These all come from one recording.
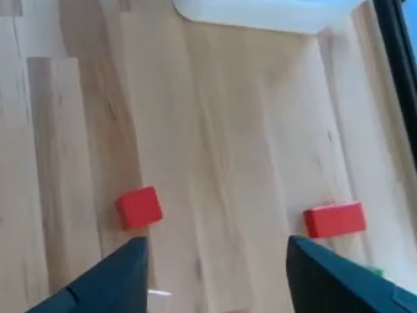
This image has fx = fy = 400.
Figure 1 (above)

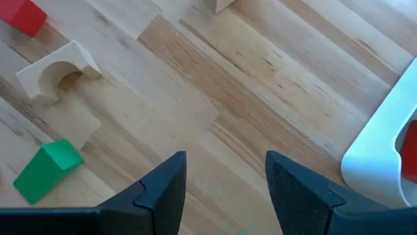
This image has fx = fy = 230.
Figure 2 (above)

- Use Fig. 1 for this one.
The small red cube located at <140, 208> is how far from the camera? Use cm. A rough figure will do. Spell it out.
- thirty-two centimetres
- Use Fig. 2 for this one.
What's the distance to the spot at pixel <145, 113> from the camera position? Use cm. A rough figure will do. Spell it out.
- twenty-four centimetres
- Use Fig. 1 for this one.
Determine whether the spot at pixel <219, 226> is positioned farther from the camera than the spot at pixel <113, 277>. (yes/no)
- yes
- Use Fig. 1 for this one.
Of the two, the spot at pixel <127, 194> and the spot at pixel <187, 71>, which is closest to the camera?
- the spot at pixel <127, 194>
